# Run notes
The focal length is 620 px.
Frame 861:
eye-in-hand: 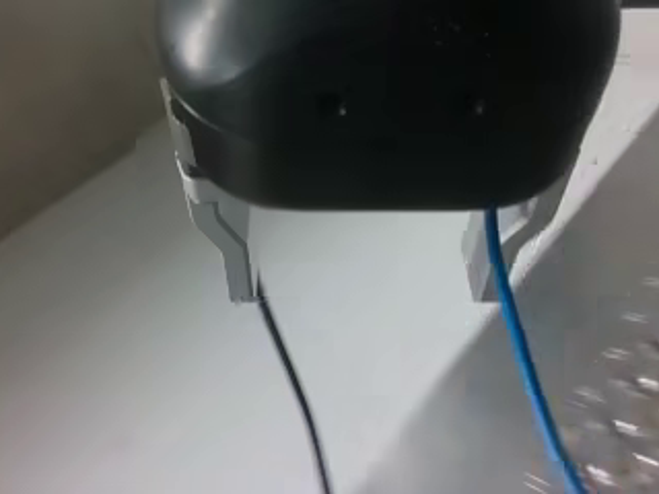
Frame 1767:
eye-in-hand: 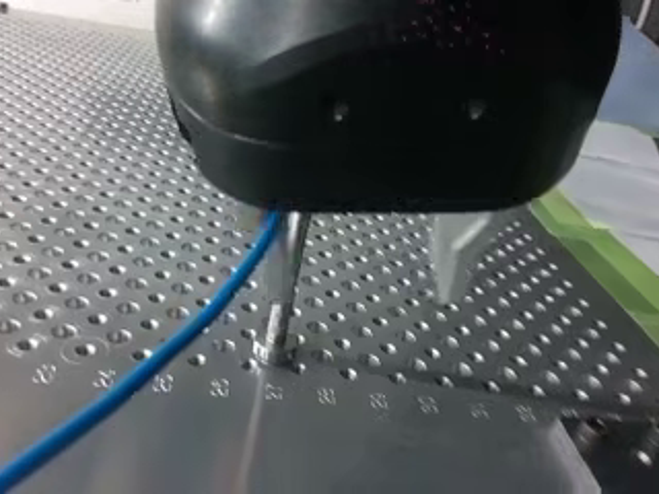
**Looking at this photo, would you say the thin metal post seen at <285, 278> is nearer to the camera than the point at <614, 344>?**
Yes

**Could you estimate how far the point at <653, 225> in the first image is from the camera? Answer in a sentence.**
The point at <653, 225> in the first image appears at a camera distance of 275 millimeters.

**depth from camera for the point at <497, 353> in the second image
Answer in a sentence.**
Measured from the camera, the point at <497, 353> in the second image is 281 millimeters away.

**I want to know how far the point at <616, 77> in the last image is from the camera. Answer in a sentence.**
Measured from the camera, the point at <616, 77> in the last image is 1047 millimeters away.

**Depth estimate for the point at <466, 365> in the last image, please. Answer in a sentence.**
The distance from the camera to the point at <466, 365> in the last image is 267 millimeters.

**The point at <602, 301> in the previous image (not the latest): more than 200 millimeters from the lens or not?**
Yes

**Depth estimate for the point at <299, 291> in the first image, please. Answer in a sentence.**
From the lens, the point at <299, 291> in the first image is about 316 millimeters away.

